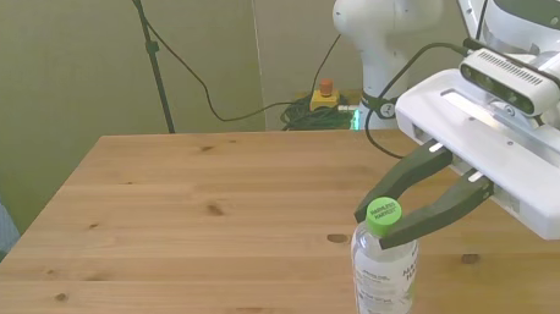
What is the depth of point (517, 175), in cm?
37.5
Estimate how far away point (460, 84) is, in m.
0.464
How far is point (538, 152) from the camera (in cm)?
38.8
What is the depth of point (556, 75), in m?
0.403
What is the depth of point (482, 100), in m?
0.443
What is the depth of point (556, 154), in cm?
38.1
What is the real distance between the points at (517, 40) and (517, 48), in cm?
0.9
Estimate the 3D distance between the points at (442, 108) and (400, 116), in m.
0.044
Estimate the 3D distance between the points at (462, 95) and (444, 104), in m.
0.021
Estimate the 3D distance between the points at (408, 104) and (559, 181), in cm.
16.0
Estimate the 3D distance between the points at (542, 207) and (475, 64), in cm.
16.9
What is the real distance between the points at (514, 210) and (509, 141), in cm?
5.9
